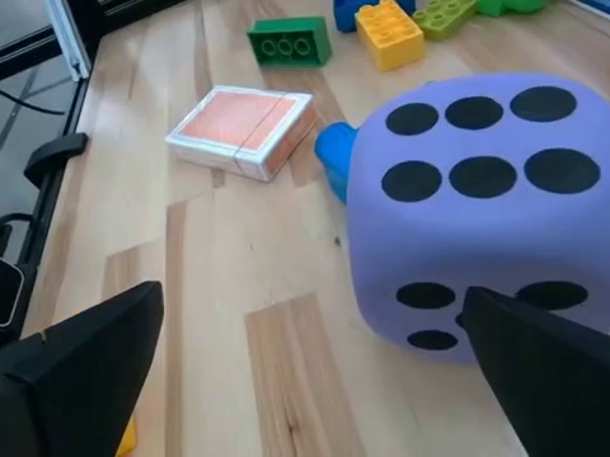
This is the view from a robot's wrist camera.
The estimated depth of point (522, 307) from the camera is 9.4 centimeters.
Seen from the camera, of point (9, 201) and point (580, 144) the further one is point (9, 201).
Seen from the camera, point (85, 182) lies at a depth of 31.9 centimeters.
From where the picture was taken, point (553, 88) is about 12.7 centimeters away.
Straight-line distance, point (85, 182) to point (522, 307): 32.2 centimeters.
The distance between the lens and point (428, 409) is 16.0 centimeters.
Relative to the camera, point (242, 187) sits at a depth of 26.6 centimeters.
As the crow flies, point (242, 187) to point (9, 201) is 21.5 centimeters.
